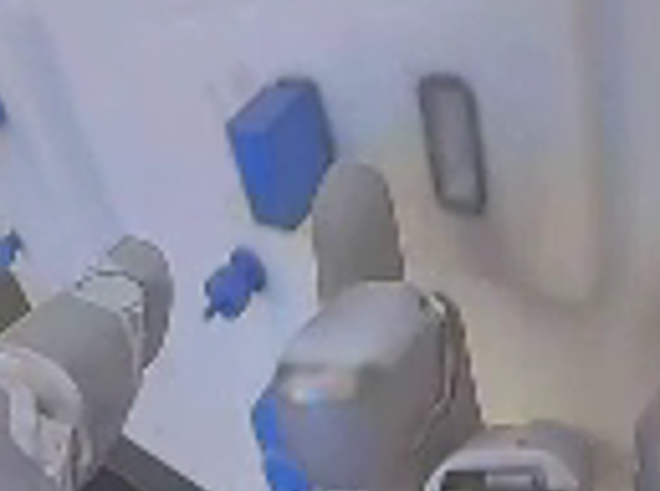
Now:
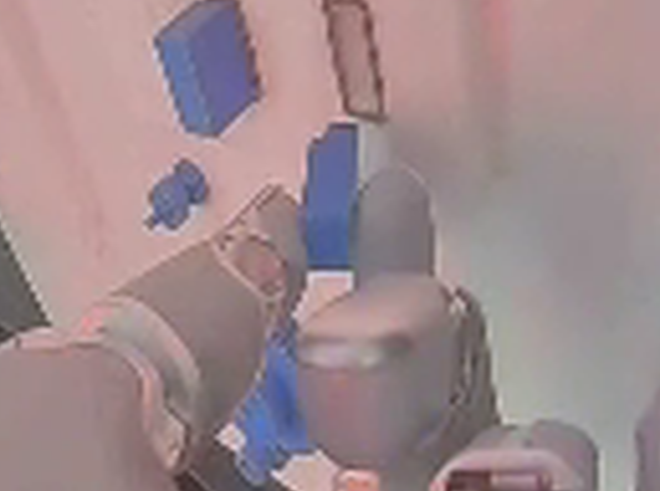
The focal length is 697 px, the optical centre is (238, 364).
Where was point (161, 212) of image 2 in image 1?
[218, 302]
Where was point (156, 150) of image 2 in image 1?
[211, 238]
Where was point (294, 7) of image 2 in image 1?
[382, 92]
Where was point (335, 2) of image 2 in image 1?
[432, 88]
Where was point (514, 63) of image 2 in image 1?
[632, 155]
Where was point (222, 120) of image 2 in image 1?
[298, 211]
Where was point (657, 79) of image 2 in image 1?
out of view
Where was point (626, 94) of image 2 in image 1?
out of view
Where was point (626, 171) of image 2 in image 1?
out of view
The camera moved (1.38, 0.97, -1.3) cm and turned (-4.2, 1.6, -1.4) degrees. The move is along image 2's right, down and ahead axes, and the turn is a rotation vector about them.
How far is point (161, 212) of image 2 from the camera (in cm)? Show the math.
In image 1: (218, 302)
Lens distortion: too large to triangulate
Depth by eye ~ 21.9 cm
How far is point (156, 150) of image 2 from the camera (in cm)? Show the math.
In image 1: (211, 238)
Lens distortion: too large to triangulate
Depth by eye ~ 22.9 cm
